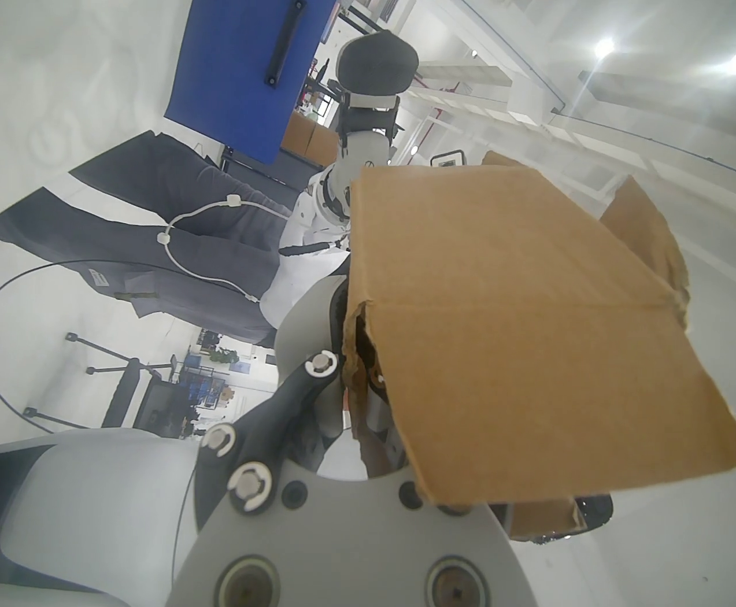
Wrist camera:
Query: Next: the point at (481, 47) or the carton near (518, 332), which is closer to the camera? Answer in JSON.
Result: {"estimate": "carton near (518, 332)"}
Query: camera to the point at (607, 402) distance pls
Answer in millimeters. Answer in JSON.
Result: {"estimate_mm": 67}
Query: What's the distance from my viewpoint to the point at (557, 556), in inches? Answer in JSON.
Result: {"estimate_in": 135}
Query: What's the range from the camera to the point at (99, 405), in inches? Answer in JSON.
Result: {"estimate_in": 85}
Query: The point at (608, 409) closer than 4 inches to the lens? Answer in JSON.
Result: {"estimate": true}
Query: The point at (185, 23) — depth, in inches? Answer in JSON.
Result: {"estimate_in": 14}
